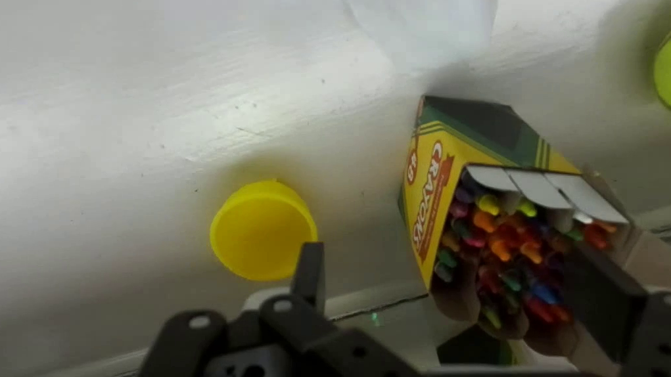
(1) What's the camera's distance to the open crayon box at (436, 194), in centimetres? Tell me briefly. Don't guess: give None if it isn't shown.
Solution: I'd estimate 23.2 centimeters.
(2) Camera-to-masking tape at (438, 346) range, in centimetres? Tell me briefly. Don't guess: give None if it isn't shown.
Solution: None
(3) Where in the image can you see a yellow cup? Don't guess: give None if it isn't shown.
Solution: (263, 187)
